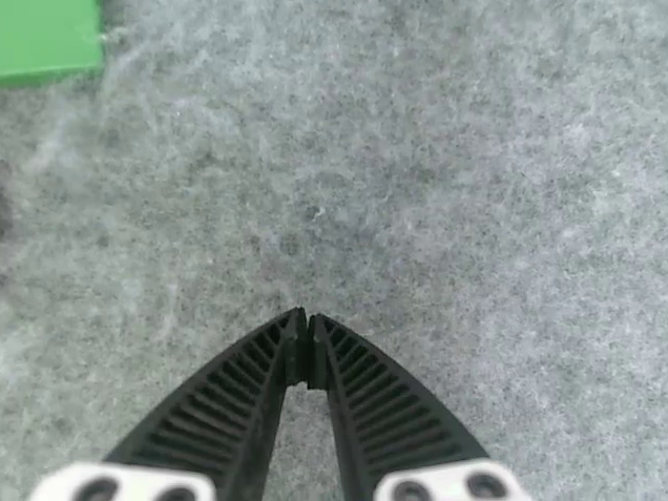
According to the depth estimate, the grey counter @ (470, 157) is 14.5cm from the camera.
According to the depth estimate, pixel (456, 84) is 14.5cm from the camera.
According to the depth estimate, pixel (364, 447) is 8.3cm from the camera.
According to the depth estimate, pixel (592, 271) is 14.8cm from the camera.
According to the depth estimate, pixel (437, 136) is 14.4cm from the camera.
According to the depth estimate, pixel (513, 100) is 14.7cm from the camera.
